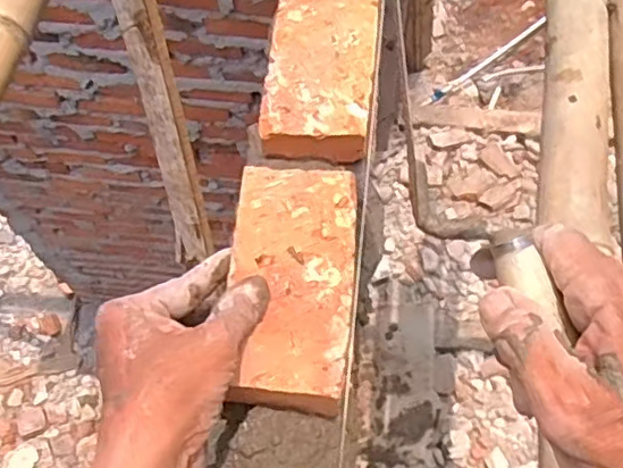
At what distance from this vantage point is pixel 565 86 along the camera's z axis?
64.2 cm

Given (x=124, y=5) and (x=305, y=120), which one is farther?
(x=124, y=5)

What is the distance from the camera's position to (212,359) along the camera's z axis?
347 mm

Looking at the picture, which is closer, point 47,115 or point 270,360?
point 270,360

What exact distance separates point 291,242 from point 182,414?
0.460 ft

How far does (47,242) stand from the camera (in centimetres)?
255.1

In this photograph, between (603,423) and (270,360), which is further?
(270,360)

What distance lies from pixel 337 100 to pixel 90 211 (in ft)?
6.396

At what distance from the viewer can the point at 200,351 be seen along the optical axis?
34.3 cm

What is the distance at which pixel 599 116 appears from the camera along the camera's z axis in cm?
62.7

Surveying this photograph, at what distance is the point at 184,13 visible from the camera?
1336mm

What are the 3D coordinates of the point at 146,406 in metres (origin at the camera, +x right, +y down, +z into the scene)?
(-0.079, 0.082, 0.326)

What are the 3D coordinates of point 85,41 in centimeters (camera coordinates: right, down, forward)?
(-47.7, -40.7, 146.3)

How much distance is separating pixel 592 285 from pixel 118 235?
2.290 m

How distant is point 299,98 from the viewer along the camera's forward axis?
1.599ft

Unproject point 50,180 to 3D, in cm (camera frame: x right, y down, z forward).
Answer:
(-79.6, -16.4, 210.5)

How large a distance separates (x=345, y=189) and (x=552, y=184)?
25.4 centimetres

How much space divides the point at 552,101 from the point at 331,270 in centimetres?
35.2

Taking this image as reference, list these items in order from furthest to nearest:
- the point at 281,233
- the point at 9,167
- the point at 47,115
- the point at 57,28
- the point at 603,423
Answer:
the point at 9,167 → the point at 47,115 → the point at 57,28 → the point at 281,233 → the point at 603,423

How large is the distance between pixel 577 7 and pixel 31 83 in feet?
4.310

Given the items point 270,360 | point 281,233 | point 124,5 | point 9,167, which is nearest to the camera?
point 270,360

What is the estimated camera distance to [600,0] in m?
0.688

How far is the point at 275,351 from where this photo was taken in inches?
15.69
